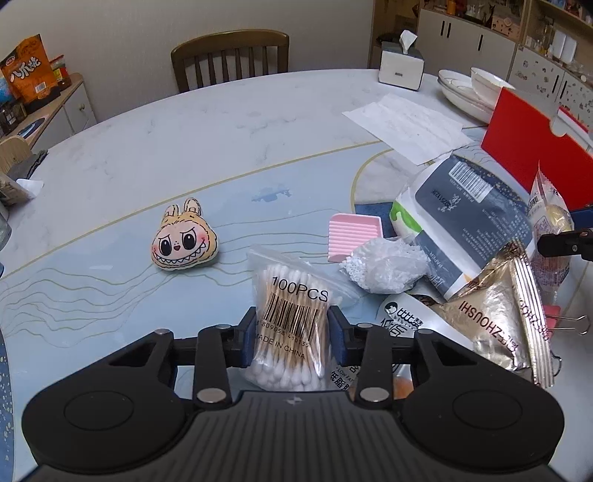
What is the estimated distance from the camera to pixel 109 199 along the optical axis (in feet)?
0.845

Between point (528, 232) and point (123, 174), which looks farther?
point (123, 174)

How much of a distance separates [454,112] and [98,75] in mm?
1162

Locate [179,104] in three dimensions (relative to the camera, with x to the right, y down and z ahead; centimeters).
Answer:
(-19.6, -24.5, 40.3)

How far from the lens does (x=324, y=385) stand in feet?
0.430

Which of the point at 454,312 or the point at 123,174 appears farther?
the point at 123,174

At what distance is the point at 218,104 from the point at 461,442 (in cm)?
47.2

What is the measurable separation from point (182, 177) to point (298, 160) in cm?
12.6

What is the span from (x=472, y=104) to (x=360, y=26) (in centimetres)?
102.9

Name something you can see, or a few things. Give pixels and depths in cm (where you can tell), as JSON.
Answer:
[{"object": "pink ribbed plastic tray", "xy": [354, 237], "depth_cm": 22.0}, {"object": "wooden chair", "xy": [230, 56], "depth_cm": 90.8}, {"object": "gold foil snack packet", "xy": [493, 315], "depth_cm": 12.8}, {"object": "pale marble-patterned counter", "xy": [185, 141], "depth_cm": 32.2}, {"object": "white tissue box", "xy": [402, 63], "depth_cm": 42.8}, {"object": "red cardboard box", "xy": [534, 156]}]

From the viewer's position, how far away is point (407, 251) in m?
0.177

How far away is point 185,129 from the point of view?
0.343m

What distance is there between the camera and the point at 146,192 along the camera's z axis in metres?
0.262

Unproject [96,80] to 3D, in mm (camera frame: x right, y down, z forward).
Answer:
(-759, -642, 717)

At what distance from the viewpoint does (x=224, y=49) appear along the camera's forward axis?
33.66 inches

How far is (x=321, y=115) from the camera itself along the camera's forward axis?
36.2 cm

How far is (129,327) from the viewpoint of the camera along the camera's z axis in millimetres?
172

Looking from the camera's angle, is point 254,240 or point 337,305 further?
point 254,240
